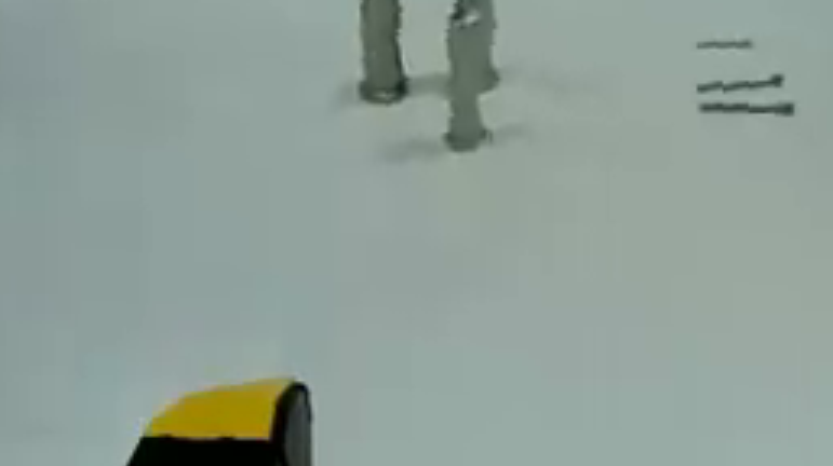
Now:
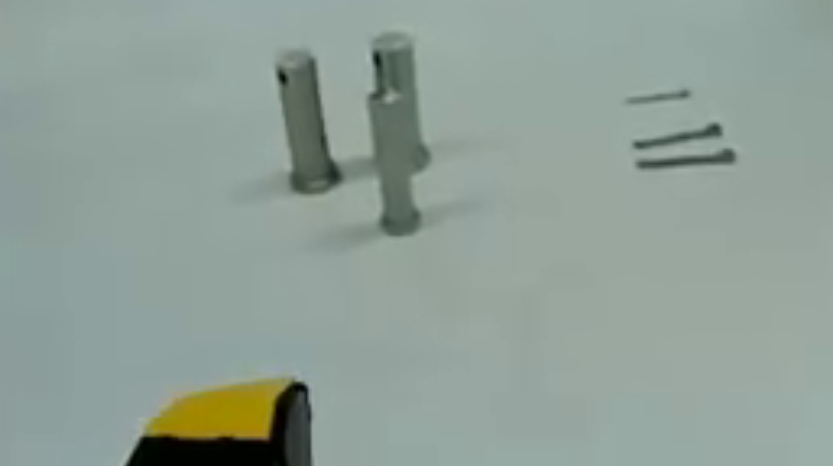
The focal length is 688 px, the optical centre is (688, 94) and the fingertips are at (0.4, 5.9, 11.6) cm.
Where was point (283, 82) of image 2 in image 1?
out of view
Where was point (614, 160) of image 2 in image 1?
[678, 101]
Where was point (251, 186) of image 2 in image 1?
[320, 95]
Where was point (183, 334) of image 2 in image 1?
[249, 248]
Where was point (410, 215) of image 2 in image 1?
[477, 133]
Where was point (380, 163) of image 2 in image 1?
[454, 83]
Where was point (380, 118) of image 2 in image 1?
[457, 38]
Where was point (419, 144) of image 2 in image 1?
[490, 66]
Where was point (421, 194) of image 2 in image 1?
[489, 114]
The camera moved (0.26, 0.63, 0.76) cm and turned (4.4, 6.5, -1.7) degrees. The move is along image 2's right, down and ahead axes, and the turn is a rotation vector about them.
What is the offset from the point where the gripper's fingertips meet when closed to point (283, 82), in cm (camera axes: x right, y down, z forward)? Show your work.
Same point in image 1: out of view, so can't triangulate
Depth by eye ≈ 26.2 cm
Right of the camera ≈ -17.6 cm
Down from the camera ≈ -0.5 cm
From the fingertips = (right, down, depth) − fingertips = (-17.6, -0.5, 26.2) − (0.4, 5.9, 11.6) = (-18.0, -6.4, 14.6) cm
Is that point where the fingertips would close? no
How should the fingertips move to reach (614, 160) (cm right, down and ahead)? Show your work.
Same point in image 1: (678, 101)
Lens distortion: too large to triangulate
Depth by eye ≈ 34.6 cm
Right of the camera = (x − centre x) × depth / focal length = (614 − 688) × 34.6 / 688 = -3.7 cm
Down from the camera = (y − centre y) × depth / focal length = (160 − 94) × 34.6 / 688 = 3.3 cm
From the fingertips = (right, down, depth) − fingertips = (-3.7, 3.3, 34.6) − (0.4, 5.9, 11.6) = (-4.1, -2.6, 23.0) cm
Is that point where the fingertips would close? no
